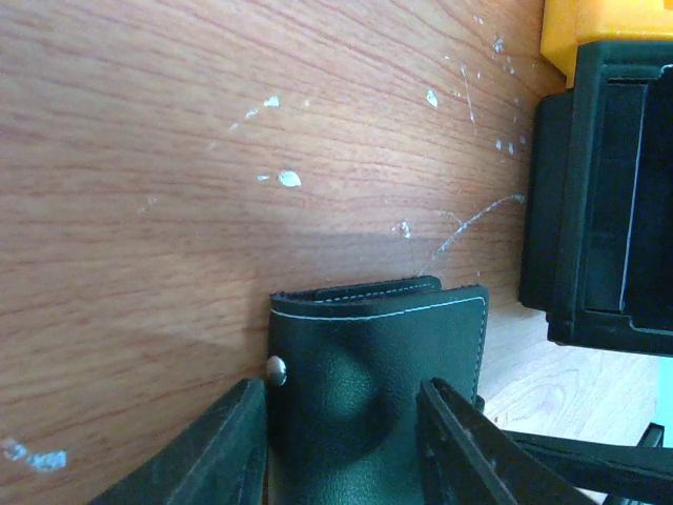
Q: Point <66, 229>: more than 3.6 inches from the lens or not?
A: no
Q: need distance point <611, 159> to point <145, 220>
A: That's roughly 160 millimetres.
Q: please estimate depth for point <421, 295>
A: About 96 millimetres.
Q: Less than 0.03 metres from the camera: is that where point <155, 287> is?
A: no
